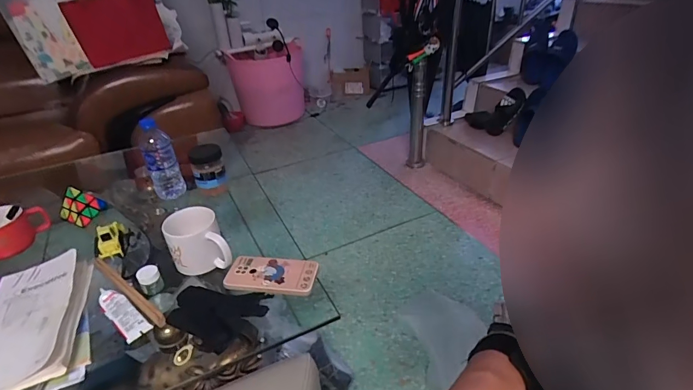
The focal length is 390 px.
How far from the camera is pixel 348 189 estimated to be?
70.48 inches

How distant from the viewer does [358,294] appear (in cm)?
120.0

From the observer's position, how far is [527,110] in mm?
1652

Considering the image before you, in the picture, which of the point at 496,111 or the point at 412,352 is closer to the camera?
the point at 412,352

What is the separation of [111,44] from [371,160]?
1265 mm

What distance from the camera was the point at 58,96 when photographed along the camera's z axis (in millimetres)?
1876

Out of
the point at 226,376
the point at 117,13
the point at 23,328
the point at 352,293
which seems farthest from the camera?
the point at 117,13

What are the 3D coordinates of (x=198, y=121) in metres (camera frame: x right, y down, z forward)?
(-0.651, -0.321, 1.708)

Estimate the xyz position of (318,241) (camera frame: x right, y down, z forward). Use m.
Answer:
(-0.104, 0.176, 1.464)

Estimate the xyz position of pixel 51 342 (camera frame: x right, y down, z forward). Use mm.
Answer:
(-417, 207, 548)

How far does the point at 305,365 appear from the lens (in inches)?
24.00

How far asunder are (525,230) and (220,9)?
210.8 centimetres

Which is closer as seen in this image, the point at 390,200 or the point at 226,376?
the point at 226,376

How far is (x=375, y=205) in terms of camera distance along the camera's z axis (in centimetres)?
166.8

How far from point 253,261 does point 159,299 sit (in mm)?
172

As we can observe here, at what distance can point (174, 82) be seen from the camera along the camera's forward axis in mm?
1505

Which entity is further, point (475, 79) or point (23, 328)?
point (475, 79)

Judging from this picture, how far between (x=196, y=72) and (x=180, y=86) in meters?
0.084

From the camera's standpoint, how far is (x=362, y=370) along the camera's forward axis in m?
0.982

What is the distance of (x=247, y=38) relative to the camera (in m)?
2.631

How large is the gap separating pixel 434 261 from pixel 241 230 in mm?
726

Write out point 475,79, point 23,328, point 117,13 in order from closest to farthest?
point 23,328 < point 117,13 < point 475,79

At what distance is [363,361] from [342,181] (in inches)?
40.64
